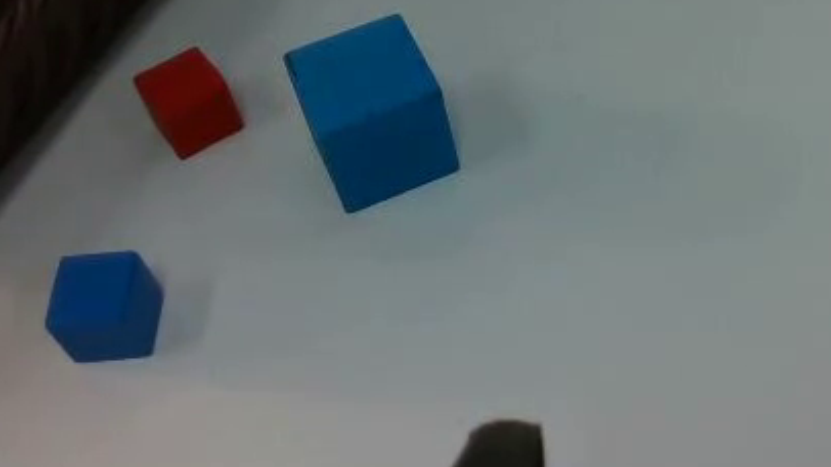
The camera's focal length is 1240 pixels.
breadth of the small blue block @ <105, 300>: 3.8 centimetres.
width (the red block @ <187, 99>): 3.1 centimetres.
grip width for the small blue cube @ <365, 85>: 5.1 centimetres.
